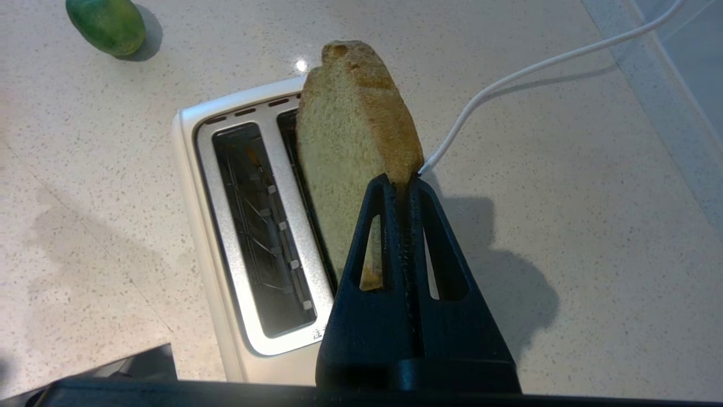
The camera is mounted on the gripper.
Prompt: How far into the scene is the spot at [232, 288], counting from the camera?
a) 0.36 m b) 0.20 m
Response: b

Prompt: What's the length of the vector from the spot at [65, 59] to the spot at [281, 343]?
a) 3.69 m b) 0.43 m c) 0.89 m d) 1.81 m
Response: b

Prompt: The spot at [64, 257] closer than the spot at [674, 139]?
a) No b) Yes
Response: b

